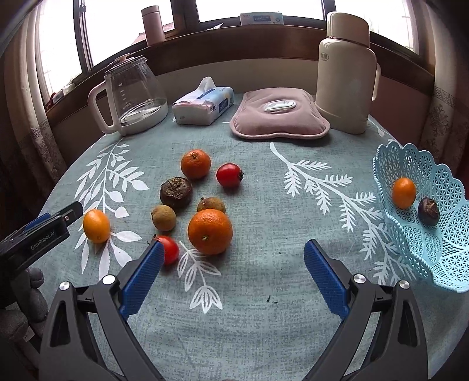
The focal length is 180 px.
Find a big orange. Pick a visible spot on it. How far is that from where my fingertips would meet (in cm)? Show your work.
Where the fingertips would meet: at (234, 242), depth ≈ 12.9 cm
Big orange: at (210, 231), depth ≈ 14.0 cm
Ahead = object depth - fingertip depth = 14.0 - 12.9 = 1.1 cm
Right of the fingertips ≈ -1.8 cm
Down from the fingertips ≈ -0.5 cm
Total distance = √(ahead² + right² + down²) = √(1.1² + (-1.8)² + (-0.5)²) = 2.2 cm
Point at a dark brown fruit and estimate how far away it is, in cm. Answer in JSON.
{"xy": [176, 192], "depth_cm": 19.5}
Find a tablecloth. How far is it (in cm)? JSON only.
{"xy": [264, 205], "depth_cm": 19.0}
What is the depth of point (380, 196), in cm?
11.2
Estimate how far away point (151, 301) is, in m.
0.128
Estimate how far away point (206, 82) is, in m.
0.369
